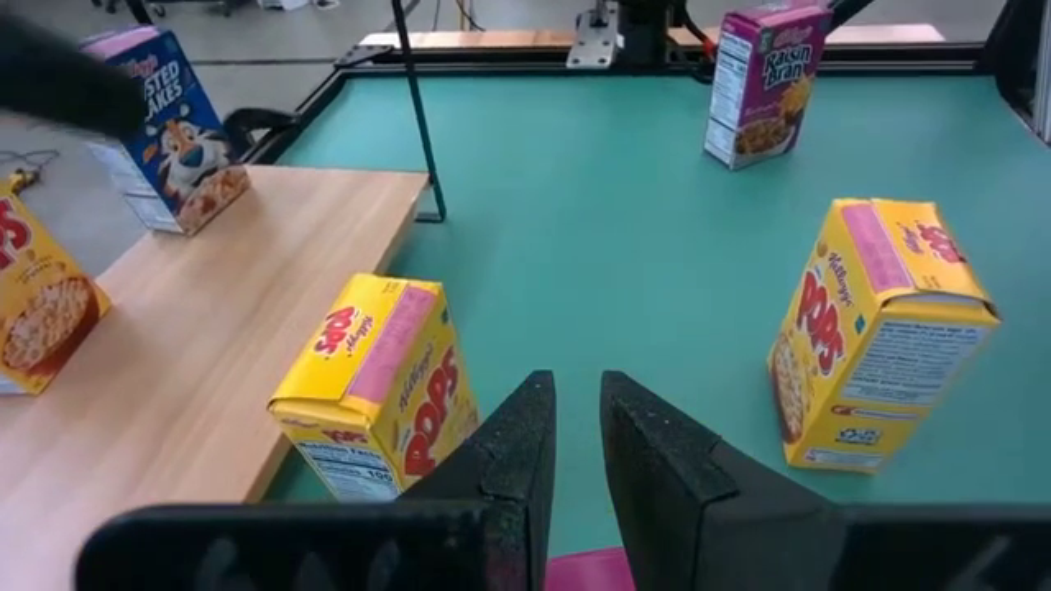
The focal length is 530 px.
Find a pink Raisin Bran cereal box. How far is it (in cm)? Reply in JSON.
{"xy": [772, 35], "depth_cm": 39.9}
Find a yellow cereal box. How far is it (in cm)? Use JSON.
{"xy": [892, 319], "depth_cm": 19.6}
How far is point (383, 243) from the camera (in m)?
0.365
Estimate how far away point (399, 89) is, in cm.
63.4
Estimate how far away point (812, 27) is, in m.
0.409
